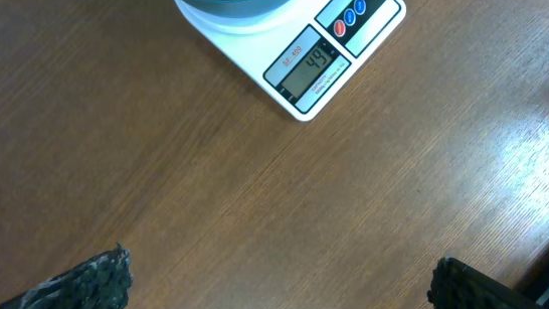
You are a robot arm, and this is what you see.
**Relative to the gripper, how far over to the left or right is the display at [316, 61], in inches? No need to be exact.**
right: 1 inch

**Find the offset of the scale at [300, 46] from the fingertip point, expressed in the gripper frame. Use inches. No need to be exact.**
right: 1 inch, up: 1 inch, forward: 10 inches

**How deep is the display at [316, 61] relative to the fingertips, in the gripper's pointing direction, in inches? No need to be exact.**
10 inches

